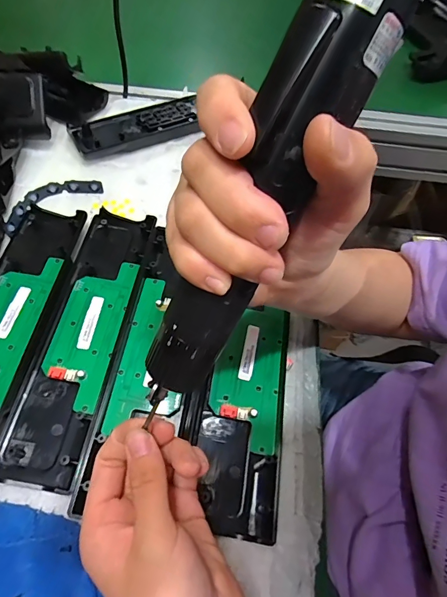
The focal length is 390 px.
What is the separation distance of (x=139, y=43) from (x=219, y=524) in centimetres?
128.9

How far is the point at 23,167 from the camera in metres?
0.433

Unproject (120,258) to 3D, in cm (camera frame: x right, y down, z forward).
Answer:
(-10.1, -4.1, 37.0)

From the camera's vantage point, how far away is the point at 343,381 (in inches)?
20.60

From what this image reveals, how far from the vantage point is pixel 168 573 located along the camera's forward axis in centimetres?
18.7

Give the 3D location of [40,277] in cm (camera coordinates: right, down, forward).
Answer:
(-17.0, -2.1, 35.3)

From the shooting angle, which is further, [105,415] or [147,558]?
[105,415]

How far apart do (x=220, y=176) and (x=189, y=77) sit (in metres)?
1.260

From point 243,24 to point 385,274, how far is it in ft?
3.147

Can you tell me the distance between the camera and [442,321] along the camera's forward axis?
32.0cm

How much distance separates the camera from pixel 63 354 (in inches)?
12.65

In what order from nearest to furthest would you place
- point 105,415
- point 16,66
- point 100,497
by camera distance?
1. point 100,497
2. point 105,415
3. point 16,66

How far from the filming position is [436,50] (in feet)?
1.908

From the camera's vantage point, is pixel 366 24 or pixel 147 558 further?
pixel 147 558

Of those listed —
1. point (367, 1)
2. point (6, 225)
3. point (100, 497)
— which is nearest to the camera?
point (367, 1)

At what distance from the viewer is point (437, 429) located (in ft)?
1.001

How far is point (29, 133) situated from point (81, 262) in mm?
178

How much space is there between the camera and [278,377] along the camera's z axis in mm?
326

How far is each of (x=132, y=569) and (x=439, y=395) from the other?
0.243 meters

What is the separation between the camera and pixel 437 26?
634mm

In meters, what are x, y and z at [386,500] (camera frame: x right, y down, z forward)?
(0.148, 0.182, 0.370)

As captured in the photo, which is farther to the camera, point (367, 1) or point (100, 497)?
point (100, 497)

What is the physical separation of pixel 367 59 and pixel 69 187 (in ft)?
1.180
